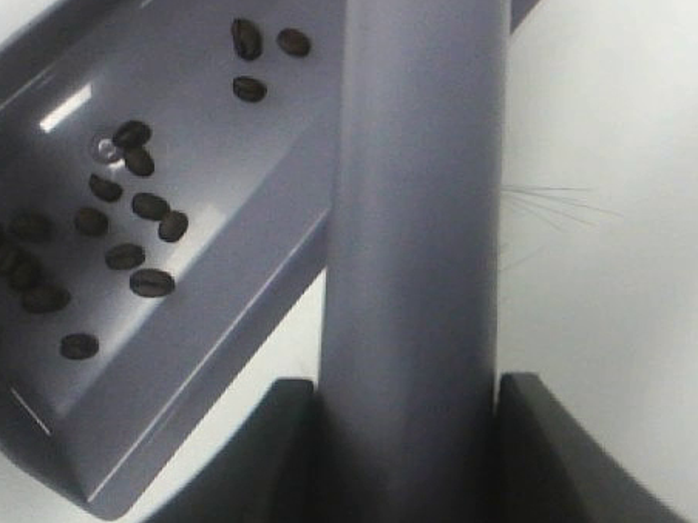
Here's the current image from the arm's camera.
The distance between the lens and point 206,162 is 224 millimeters.
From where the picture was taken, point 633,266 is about 229 millimeters away.
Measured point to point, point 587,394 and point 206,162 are 131 millimeters apart.
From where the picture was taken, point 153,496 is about 223 millimeters away.
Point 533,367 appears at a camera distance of 227 millimeters.
